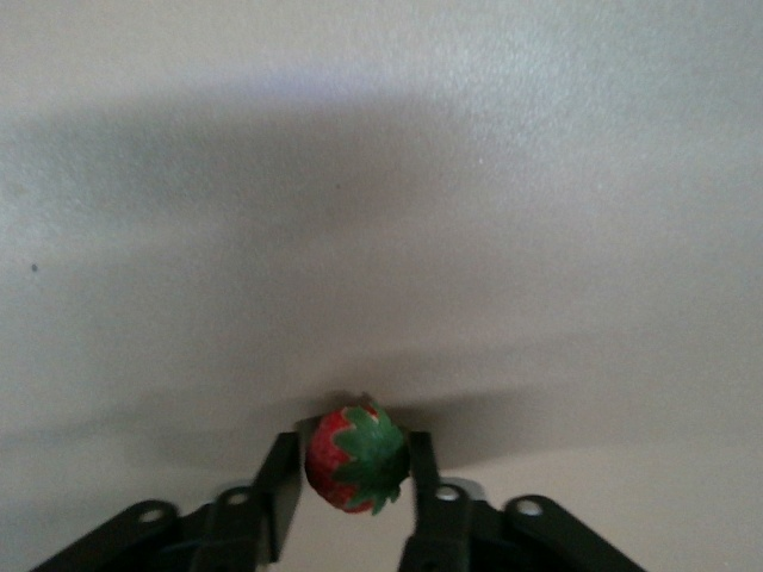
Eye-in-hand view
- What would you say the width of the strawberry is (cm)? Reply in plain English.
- Just about 3.4 cm.
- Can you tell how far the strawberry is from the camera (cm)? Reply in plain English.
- The strawberry sits about 13.6 cm away.
